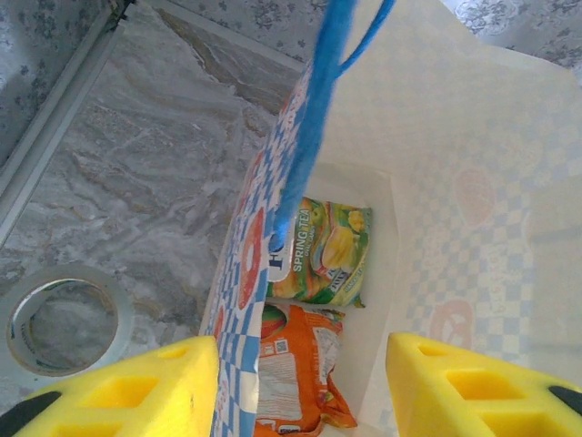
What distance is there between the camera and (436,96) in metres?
0.268

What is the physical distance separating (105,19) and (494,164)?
507 mm

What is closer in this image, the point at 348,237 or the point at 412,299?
the point at 412,299

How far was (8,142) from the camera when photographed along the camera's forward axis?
0.388 metres

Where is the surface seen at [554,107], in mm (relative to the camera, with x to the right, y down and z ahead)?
(173, -74, 235)

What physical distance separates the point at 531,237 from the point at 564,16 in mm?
302

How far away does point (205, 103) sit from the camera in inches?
17.49

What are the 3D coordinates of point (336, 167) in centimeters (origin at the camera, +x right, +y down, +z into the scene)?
(4.6, -5.9, 40.7)

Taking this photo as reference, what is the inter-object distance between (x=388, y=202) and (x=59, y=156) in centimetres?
36.5

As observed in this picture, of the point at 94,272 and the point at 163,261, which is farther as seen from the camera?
the point at 163,261

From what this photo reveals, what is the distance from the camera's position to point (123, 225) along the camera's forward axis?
0.375 meters

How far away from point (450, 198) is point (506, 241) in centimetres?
7.7

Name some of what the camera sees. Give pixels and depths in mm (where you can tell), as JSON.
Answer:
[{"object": "blue cord handle", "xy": [315, 118]}, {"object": "orange packet", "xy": [296, 374], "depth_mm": 336}, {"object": "green-yellow packet", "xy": [321, 251], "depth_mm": 403}, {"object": "tape roll", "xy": [59, 319], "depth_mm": 334}]

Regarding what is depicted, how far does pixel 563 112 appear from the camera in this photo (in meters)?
0.230

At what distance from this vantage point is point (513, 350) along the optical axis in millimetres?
228

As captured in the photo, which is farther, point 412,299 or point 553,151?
point 412,299

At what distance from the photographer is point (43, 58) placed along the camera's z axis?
1.310ft

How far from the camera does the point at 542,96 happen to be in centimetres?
23.9
